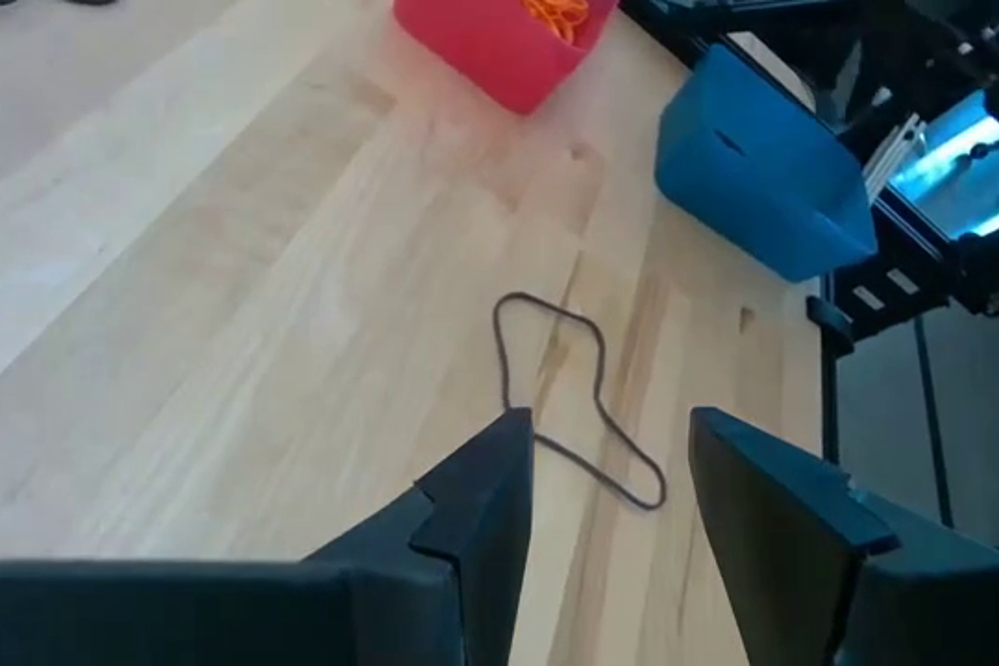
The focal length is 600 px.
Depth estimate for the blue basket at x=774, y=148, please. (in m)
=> 0.540 metres
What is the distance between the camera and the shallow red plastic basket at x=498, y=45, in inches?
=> 14.6 inches
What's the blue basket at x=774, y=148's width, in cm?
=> 19.7 centimetres
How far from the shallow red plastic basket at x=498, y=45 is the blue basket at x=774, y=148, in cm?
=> 28.9 centimetres
